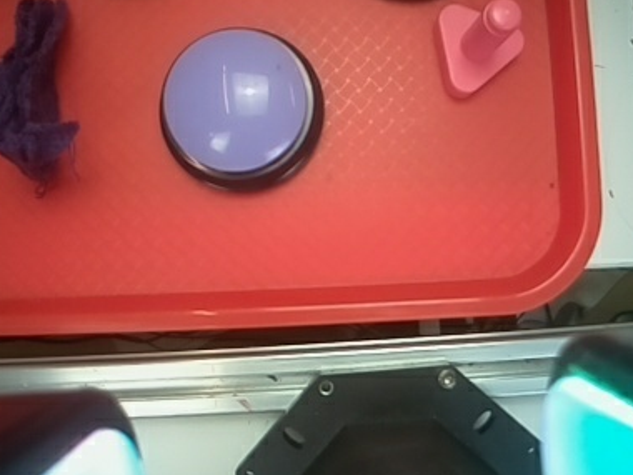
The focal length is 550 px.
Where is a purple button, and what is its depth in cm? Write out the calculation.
Position in the image: (244, 105)
Edges: (162, 105), (314, 105)
Apparent size = 314 - 162 = 152 px
Actual size ≈ 7.5 cm
Distance = focal length · actual size / apparent size = 550 · 7.5 / 152 = 27.1 cm
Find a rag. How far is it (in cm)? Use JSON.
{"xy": [15, 95], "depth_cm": 25.4}
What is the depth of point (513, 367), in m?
0.295
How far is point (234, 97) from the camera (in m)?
0.271
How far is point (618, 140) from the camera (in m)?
0.315
